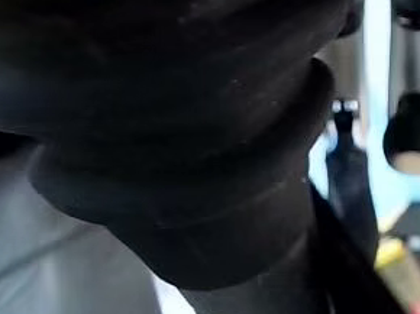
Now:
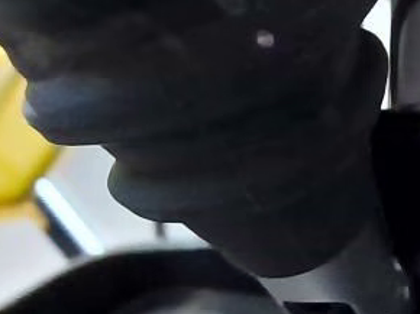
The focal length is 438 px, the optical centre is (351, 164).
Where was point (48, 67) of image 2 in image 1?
on the gripper
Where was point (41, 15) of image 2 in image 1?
on the gripper
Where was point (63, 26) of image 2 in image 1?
on the gripper
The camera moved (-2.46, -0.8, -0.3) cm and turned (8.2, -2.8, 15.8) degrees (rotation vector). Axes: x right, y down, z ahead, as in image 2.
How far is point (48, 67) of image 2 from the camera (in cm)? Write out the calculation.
Match in image 1: it moves with the camera, so can't triangulate
Depth by eye ≈ 7.0 cm
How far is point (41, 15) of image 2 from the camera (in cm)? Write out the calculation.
Match in image 1: it moves with the camera, so can't triangulate
Depth by eye ≈ 6.5 cm
